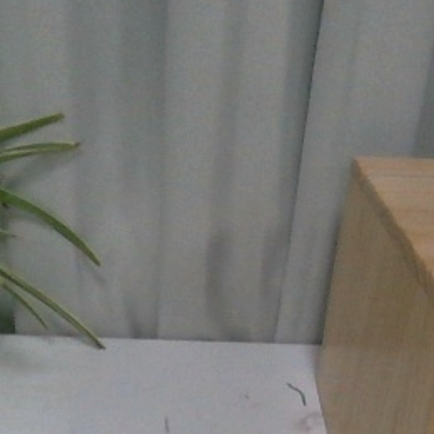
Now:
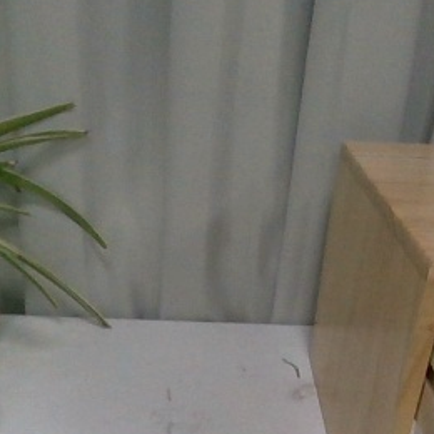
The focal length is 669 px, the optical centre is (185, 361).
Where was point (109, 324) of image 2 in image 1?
[103, 345]
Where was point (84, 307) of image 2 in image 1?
[76, 328]
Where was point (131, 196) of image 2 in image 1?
[125, 211]
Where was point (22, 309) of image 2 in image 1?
[12, 327]
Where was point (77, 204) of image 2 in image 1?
[68, 219]
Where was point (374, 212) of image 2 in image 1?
[391, 244]
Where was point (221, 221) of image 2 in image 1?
[221, 237]
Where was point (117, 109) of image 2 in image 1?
[110, 119]
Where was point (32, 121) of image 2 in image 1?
[19, 132]
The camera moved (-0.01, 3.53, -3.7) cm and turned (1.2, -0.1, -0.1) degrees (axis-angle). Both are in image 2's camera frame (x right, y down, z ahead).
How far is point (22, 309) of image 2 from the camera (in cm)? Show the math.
Match in image 1: (12, 327)
Lens distortion: small
With the camera's turn undone = (12, 327) rotated by (-1.2, 0.1, 0.1) degrees = (13, 341)
Shift in y = 341 - 309 = 32 px
Pixels from centre = 341 - 361 = -20 px
Depth = (focal length · move down - pixels from centre · move ahead) / shift = (669 · 3.53 - (-20) · (-3.7)) / 32 = (2361.57 - 74) / 32 = 2287.57 / 32 = 71.5 cm
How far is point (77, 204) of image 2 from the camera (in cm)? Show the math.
Match in image 1: (68, 219)
Lens distortion: small
With the camera's turn undone = (68, 219) rotated by (-1.2, 0.1, 0.1) degrees = (70, 233)
Shift in y = 233 - 204 = 29 px
Pixels from centre = 233 - 361 = -128 px
Depth = (focal length · move down - pixels from centre · move ahead) / shift = (669 · 3.53 - (-128) · (-3.7)) / 29 = (2361.57 - 473.6) / 29 = 1887.97 / 29 = 65.1 cm
